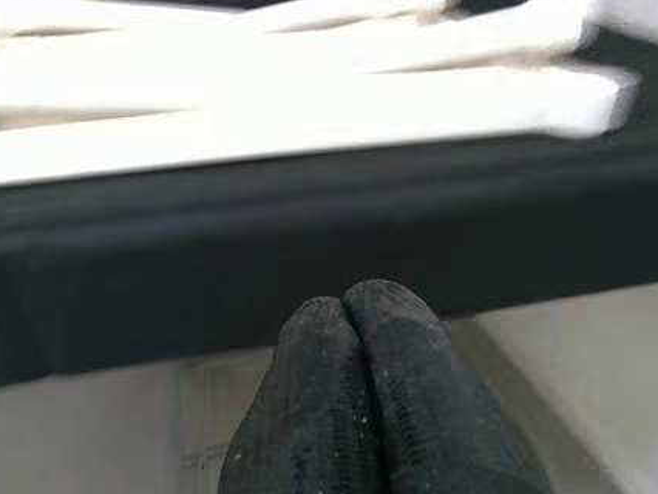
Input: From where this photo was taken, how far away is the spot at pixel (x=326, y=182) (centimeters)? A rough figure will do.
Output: ~40 centimeters
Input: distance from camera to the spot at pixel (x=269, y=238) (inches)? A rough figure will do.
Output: ~15 inches
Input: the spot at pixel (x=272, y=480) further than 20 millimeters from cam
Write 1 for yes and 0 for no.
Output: 1
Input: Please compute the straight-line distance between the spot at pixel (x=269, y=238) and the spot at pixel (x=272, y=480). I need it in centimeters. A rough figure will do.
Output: ~31 centimeters
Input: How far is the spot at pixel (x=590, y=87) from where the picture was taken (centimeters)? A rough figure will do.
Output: ~45 centimeters
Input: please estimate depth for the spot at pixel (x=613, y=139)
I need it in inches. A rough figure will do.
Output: ~18 inches
